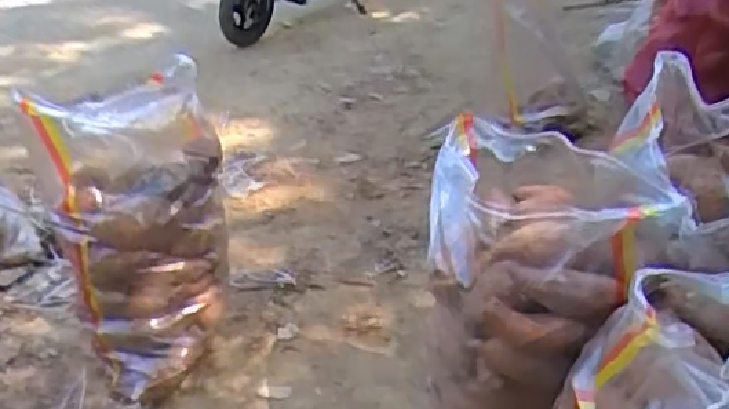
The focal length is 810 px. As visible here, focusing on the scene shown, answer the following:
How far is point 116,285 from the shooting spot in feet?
5.614

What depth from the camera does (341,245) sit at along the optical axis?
7.968ft

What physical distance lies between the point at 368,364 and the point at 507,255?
0.917 meters

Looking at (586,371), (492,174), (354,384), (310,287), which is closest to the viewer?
(586,371)

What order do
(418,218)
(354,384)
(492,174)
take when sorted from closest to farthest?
(492,174) < (354,384) < (418,218)

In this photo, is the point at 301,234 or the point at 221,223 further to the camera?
the point at 301,234

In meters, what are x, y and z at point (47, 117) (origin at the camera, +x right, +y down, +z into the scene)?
(-0.583, -0.160, 1.503)

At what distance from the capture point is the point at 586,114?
2.761 meters

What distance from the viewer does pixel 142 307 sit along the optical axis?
173.9 cm

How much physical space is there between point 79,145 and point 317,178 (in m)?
1.359

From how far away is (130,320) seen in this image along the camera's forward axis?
68.94 inches

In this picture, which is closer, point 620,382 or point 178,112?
point 620,382

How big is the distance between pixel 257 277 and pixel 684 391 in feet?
5.354

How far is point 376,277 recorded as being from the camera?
215.2cm

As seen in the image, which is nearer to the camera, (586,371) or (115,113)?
(586,371)

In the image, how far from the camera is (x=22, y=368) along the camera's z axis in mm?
1943

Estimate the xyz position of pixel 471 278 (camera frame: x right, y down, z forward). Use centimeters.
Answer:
(14.0, 9.7, 104.2)

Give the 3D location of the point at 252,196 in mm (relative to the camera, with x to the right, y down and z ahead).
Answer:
(-382, -28, 2775)

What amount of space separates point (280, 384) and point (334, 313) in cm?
26.2

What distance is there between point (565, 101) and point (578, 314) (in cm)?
193.5

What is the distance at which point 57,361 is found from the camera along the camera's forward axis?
77.42 inches

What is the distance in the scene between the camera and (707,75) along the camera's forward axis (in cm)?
247.2

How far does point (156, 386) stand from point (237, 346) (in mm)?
286
